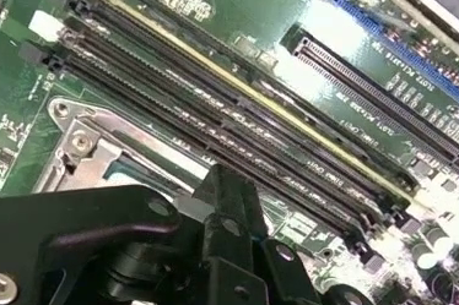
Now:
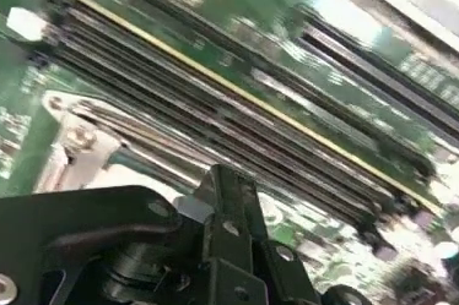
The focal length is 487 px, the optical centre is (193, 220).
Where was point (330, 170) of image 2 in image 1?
[322, 182]
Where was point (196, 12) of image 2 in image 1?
[204, 28]
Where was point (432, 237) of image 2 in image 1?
[413, 249]
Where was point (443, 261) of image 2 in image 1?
[424, 273]
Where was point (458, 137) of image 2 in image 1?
[438, 149]
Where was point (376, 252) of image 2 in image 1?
[364, 262]
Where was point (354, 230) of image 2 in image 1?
[341, 243]
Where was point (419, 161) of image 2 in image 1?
[402, 174]
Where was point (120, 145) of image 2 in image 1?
[121, 153]
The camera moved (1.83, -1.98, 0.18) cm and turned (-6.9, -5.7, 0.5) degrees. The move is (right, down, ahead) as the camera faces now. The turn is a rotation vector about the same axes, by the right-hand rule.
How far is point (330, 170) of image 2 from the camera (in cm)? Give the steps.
Same point in image 1: (322, 182)
Lens distortion: small
With the camera's turn undone = (322, 182) rotated by (6.9, 5.7, -0.5) degrees = (378, 118)
Disparity in y = 118 - 170 = -52 px
Pixels from centre = 118 - 220 = -102 px
Depth = (focal length · move down - pixels from centre · move ahead) / disparity = (487 · (-1.98) - (-102) · 0.18) / (-52) = (-964.26 - (-18.36)) / (-52) = -945.9 / (-52) = 18.2 cm
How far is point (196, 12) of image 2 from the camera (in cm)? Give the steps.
Same point in image 1: (204, 28)
Lens distortion: small
With the camera's turn undone = (204, 28) rotated by (6.9, 5.7, -0.5) degrees = (253, -46)
Disparity in y = -46 - 12 = -58 px
Pixels from centre = -46 - 220 = -266 px
Depth = (focal length · move down - pixels from centre · move ahead) / disparity = (487 · (-1.98) - (-266) · 0.18) / (-58) = (-964.26 - (-47.88)) / (-58) = -916.38 / (-58) = 15.8 cm
